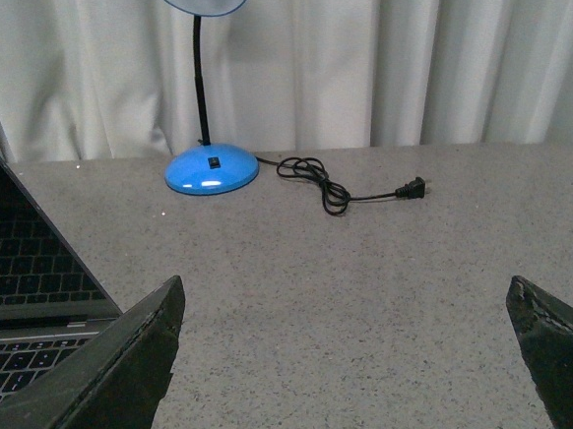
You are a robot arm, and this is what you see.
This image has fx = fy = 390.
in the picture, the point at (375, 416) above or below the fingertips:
below
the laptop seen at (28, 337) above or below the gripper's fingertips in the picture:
below
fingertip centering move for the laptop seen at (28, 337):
left 0.249 metres; down 0.204 metres
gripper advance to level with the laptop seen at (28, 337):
0.154 metres
